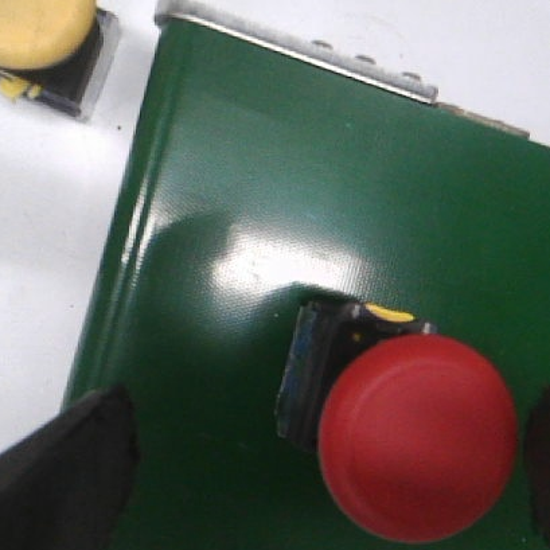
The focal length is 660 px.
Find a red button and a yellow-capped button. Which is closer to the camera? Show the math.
Red button: pixel (418, 418), depth ≈ 12.6 cm
Yellow-capped button: pixel (15, 28), depth ≈ 16.5 cm
Depths: 12.6 < 16.5
Closer: red button
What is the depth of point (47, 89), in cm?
20.4
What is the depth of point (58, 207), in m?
0.238
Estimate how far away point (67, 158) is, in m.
0.237
